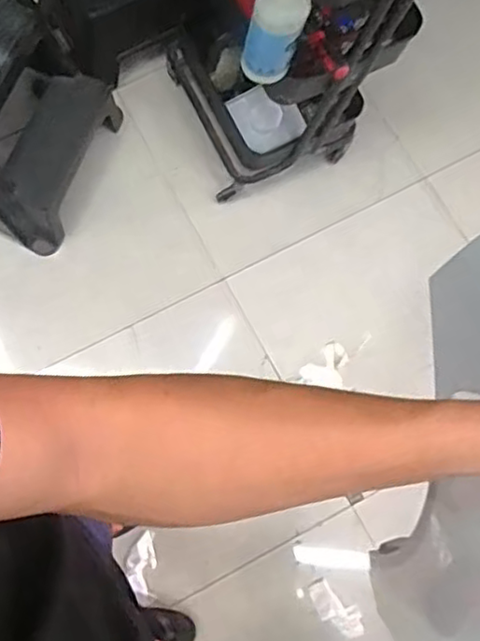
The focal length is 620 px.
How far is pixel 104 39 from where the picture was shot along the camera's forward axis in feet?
4.955

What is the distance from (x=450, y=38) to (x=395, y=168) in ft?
1.227

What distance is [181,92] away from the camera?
1667mm

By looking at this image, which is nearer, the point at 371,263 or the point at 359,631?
the point at 359,631

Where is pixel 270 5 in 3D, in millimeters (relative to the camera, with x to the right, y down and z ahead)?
(42, -505, 983)

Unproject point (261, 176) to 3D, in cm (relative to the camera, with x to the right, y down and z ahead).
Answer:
(4.3, -37.0, 157.3)

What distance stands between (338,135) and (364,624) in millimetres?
1129

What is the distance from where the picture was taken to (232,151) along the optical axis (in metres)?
1.561

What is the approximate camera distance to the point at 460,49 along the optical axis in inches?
69.27

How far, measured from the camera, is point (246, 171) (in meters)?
1.561

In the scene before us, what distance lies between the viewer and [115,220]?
158.1 cm

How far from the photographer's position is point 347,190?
5.641 feet

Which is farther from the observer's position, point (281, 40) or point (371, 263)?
point (371, 263)

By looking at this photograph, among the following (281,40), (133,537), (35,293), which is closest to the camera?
(281,40)

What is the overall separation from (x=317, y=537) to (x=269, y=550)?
0.369 feet

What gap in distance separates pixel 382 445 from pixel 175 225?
1.317 meters

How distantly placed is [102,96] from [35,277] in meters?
0.495

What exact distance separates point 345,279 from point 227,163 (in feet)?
1.407

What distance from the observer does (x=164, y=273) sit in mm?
1598

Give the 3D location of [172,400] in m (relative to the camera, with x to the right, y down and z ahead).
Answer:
(-0.038, 0.041, 0.330)

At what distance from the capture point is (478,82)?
5.819ft

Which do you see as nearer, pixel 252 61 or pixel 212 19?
pixel 252 61

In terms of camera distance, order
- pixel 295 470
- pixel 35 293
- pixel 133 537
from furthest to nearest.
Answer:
1. pixel 35 293
2. pixel 133 537
3. pixel 295 470
